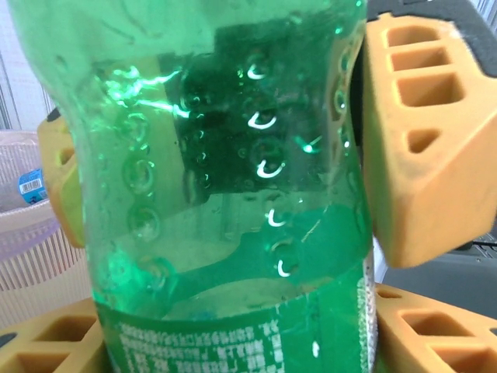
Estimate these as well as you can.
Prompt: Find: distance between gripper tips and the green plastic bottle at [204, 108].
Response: 0.066 meters

